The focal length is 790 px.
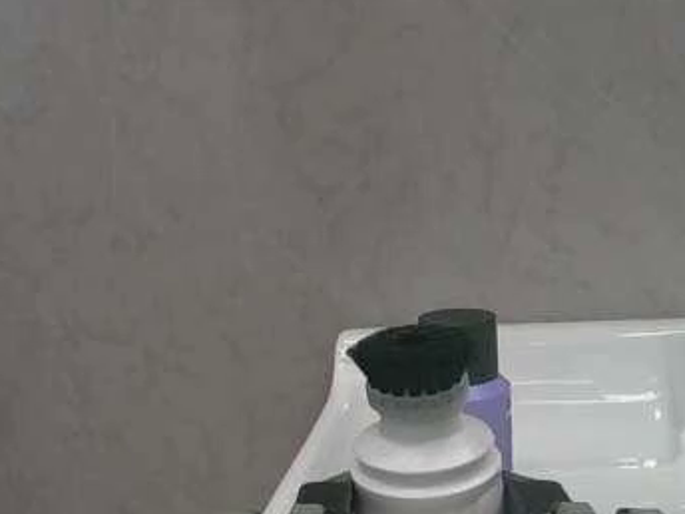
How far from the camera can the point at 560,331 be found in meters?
0.507

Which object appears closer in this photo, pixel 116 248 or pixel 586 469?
pixel 586 469

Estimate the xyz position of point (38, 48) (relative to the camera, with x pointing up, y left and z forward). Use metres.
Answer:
(0.139, 0.203, 0.548)

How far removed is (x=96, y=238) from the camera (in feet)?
1.853

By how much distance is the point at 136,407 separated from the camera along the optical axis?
0.585m

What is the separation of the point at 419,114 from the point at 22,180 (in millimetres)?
282

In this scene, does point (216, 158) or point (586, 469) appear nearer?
point (586, 469)

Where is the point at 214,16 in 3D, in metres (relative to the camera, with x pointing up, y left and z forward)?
(0.155, 0.082, 0.524)

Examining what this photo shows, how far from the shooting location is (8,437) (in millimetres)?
607

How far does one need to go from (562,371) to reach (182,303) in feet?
0.877

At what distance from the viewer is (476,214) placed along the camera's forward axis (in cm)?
51.6

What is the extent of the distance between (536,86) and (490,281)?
5.08 inches

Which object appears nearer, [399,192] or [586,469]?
[586,469]

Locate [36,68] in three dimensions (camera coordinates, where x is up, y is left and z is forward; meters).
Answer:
(0.126, 0.206, 0.550)

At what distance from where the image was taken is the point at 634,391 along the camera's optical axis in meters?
0.471

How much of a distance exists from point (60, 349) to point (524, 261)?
34.3 centimetres

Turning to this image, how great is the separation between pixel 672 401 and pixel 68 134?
0.438m

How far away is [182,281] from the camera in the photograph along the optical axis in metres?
0.559

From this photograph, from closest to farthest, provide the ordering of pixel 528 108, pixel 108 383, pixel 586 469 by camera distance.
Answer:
pixel 586 469, pixel 528 108, pixel 108 383

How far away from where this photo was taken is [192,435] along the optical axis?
1.910 feet

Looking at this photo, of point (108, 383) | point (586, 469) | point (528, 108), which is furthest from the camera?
point (108, 383)

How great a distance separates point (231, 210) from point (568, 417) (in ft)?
0.857

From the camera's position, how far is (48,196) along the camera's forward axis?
0.565 metres
